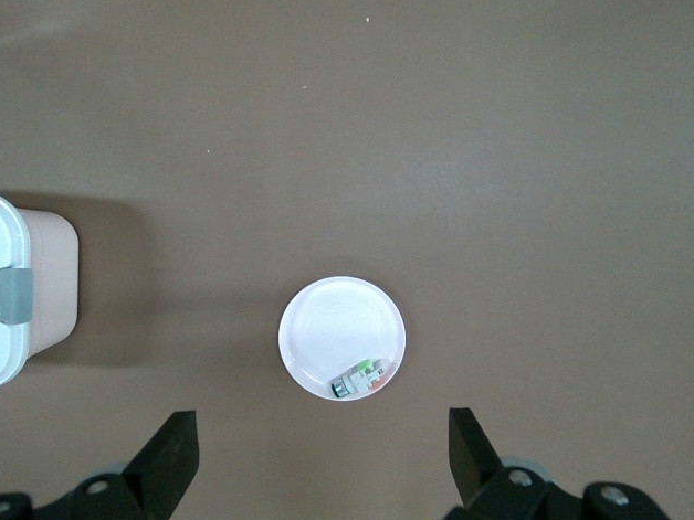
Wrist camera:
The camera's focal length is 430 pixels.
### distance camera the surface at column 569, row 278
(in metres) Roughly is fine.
0.62 m

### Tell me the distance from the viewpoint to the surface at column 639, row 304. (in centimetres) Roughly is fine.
62 cm

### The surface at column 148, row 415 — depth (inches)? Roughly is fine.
26 in

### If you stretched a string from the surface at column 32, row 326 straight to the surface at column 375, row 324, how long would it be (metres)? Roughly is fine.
0.44 m

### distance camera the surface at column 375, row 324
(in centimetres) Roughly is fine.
63 cm

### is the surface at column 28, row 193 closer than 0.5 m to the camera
no

